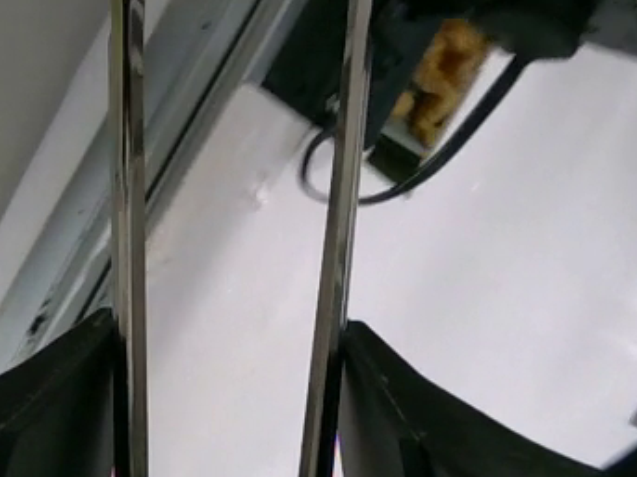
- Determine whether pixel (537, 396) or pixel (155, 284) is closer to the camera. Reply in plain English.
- Closer: pixel (155, 284)
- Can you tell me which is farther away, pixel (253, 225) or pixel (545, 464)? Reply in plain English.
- Probably pixel (253, 225).
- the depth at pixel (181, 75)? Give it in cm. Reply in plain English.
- It's 33.0 centimeters away.
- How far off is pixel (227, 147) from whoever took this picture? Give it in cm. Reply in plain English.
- 33.4 centimeters or so.
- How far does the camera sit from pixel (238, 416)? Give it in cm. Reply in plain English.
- Depth: 39.6 centimeters.
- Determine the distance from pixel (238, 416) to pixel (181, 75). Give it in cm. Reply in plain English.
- Just about 18.5 centimeters.
